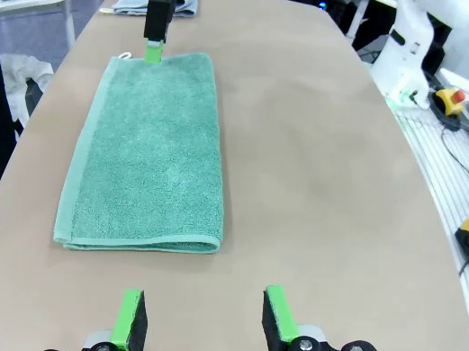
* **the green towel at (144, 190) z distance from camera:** 0.36 m
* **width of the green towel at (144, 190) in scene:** 0.18 m
